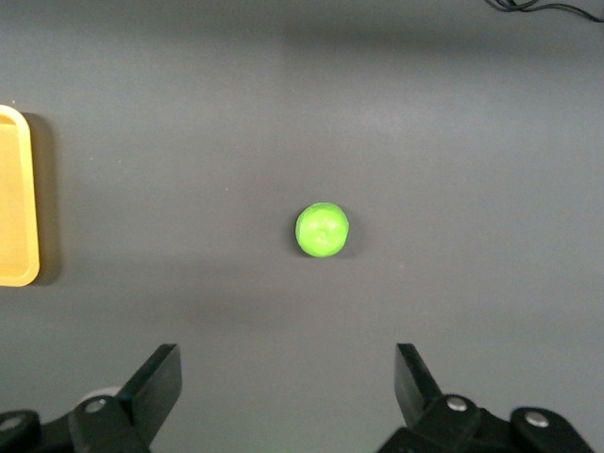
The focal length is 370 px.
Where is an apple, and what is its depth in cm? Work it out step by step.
Pixel: (322, 230)
Edges: (322, 202), (322, 257)
Span in pixels = 257 - 202 = 55 px
Physical span ≈ 7.5 cm
Depth = focal length · physical span / span in pixels = 370 · 7.5 / 55 = 50.5 cm
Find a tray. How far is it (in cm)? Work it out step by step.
Pixel: (17, 208)
Edges: (20, 112), (20, 286)
Span in pixels = 286 - 112 = 174 px
Physical span ≈ 25.5 cm
Depth = focal length · physical span / span in pixels = 370 · 25.5 / 174 = 54.2 cm
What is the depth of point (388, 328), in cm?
58.4
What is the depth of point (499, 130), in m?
0.53
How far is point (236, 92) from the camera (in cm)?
52.5
